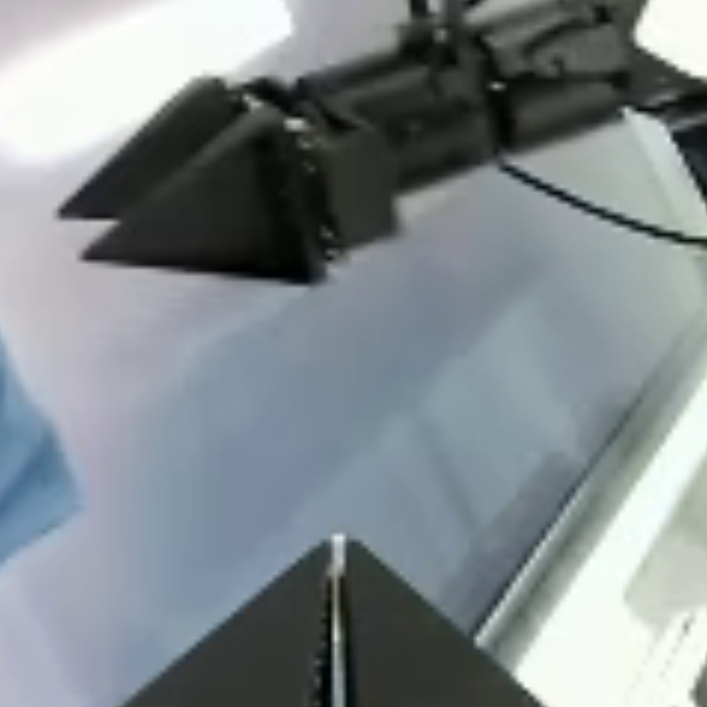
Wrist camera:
From where the camera is, is the point at column 98, row 680 the more distant one compared to the point at column 305, row 2? Return a boolean.
=> False
Given the point at column 537, row 436 and the point at column 353, row 430, return the one closer to the camera. Reply in plain English.
=> Going with the point at column 353, row 430.
Camera distance of the point at column 537, row 246 in millimetres? Roughly is fine. Reply in plain English.
=> Around 1053 mm.
Quick one: depth of the point at column 151, row 412 in millimetres? Roughly is fine. Reply in plain English.
=> The depth is 712 mm.
How far is the point at column 656, row 258 from me, looking through this camera in millimetres? Roughly is fine. Reply in plain English.
=> Looks like 1194 mm.
